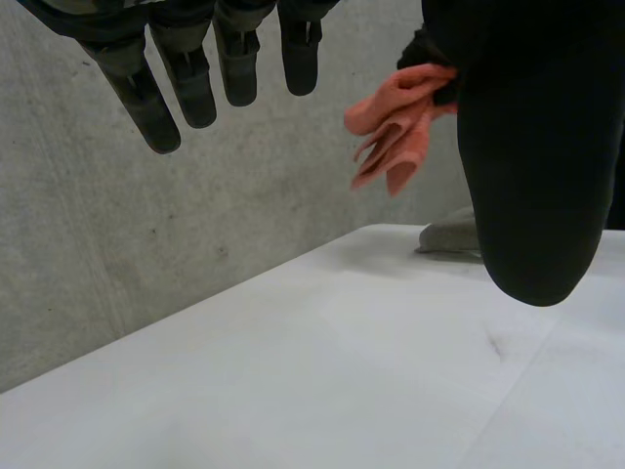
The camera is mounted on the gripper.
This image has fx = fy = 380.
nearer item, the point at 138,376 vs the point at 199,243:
point at 138,376
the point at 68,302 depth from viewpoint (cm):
57.9
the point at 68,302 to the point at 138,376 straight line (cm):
19.0
